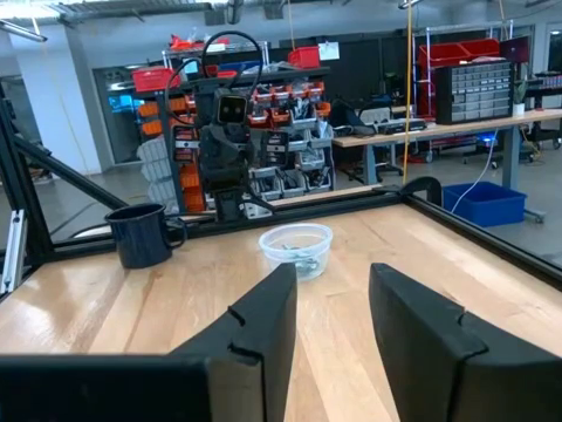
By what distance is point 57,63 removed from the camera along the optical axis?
4.90 metres

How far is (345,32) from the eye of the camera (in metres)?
4.80

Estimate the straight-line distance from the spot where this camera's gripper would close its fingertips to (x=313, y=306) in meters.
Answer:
0.36

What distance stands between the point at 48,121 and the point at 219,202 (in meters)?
5.31

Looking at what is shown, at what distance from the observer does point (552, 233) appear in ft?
7.84

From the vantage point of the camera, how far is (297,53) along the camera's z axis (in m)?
2.31

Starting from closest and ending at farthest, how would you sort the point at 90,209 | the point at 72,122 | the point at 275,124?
1. the point at 275,124
2. the point at 90,209
3. the point at 72,122

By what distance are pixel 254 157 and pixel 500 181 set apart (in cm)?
327.5

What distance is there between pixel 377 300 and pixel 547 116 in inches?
119.38

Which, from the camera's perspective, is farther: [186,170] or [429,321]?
[186,170]

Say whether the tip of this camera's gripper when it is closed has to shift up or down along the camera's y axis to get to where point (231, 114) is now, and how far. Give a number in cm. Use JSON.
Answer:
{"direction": "up", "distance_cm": 17.2}

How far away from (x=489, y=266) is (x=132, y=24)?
18.215 ft

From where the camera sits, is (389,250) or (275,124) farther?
(275,124)

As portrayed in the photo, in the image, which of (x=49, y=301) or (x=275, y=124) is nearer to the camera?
(x=49, y=301)

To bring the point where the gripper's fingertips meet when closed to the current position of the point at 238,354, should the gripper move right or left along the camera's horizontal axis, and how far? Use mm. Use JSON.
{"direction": "left", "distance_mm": 21}

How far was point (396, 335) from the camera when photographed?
8.3 centimetres

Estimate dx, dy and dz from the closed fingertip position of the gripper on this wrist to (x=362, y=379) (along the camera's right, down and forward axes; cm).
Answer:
(5.8, 13.0, 22.3)

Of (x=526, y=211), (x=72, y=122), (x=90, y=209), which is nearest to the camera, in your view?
(x=526, y=211)

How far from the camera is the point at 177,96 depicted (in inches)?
103.94

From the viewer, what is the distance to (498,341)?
0.200ft

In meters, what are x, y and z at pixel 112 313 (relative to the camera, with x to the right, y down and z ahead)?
(-0.220, 0.134, 0.500)

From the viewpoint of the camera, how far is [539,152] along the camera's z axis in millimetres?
4329

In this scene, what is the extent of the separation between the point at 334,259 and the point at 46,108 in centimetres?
560.3

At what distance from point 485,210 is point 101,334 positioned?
8.745 feet

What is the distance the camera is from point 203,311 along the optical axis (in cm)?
47.8

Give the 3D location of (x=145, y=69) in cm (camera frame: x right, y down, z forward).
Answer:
(-92.0, -96.2, 260.5)

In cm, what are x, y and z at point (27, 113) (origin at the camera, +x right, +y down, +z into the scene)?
(-328.9, -127.0, 499.0)
